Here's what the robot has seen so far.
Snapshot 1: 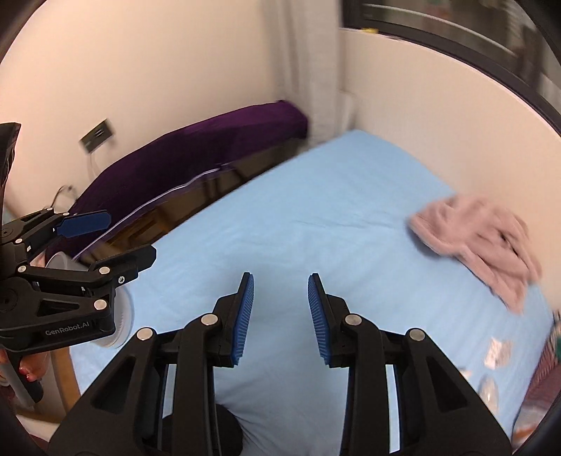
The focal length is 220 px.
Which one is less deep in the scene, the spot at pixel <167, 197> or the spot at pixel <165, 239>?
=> spot at pixel <165, 239>
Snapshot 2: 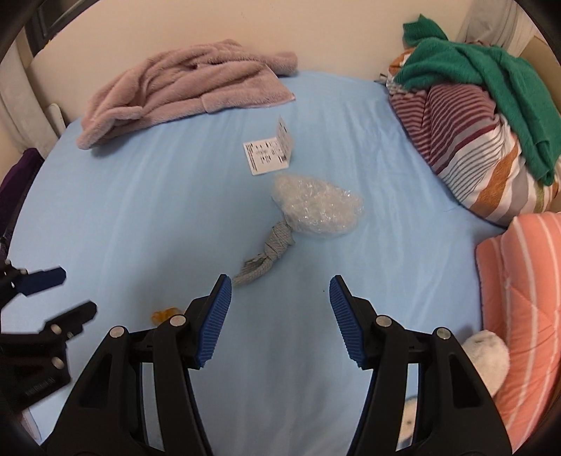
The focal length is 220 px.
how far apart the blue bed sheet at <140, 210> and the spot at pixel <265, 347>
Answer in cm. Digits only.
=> 31.4
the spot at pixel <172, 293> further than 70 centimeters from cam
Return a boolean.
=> False
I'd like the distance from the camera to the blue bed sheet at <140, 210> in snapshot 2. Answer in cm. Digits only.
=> 33.5
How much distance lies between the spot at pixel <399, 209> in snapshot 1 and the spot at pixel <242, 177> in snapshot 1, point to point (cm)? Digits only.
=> 100.0
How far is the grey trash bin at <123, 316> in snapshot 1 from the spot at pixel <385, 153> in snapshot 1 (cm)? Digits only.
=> 114.9
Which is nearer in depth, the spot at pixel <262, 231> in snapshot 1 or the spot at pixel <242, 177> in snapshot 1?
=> spot at pixel <262, 231> in snapshot 1
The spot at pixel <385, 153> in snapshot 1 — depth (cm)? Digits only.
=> 78.5
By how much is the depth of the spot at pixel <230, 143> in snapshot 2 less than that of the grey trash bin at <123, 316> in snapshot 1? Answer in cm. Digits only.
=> 11.3
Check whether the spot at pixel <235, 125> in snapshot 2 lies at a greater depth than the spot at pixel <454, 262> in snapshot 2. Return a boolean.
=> True
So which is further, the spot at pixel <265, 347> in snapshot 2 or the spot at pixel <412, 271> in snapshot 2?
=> spot at pixel <412, 271> in snapshot 2
